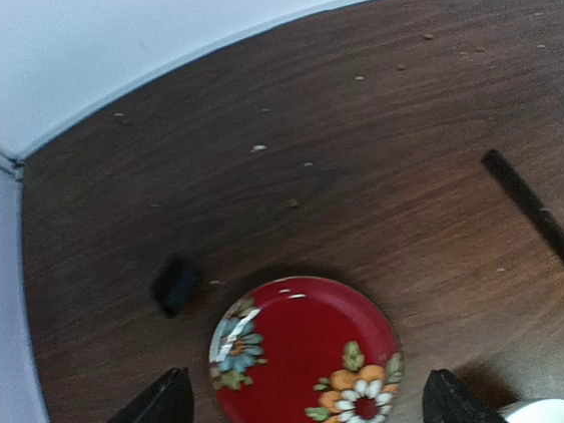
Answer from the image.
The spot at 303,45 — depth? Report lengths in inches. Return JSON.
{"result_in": 15.2}
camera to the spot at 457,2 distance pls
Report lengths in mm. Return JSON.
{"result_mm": 378}
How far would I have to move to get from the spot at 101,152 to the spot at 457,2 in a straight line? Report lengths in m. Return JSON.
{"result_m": 0.533}
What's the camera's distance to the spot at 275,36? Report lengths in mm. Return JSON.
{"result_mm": 399}
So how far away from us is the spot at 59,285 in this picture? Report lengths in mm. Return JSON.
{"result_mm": 338}
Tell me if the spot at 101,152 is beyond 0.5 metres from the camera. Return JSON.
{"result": false}
